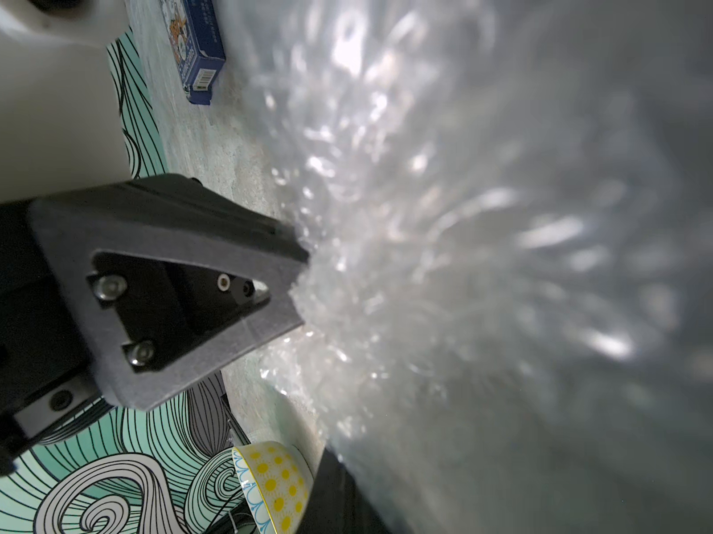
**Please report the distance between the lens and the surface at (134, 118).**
Approximately 45.2 centimetres.

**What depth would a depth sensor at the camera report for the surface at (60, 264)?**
Approximately 8.0 centimetres.

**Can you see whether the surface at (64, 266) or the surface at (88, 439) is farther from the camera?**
The surface at (88, 439).

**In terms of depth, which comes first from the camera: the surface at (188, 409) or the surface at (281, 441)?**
The surface at (281, 441).

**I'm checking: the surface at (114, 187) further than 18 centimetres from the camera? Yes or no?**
No.

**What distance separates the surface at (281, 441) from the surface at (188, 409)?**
Approximately 35.8 centimetres.

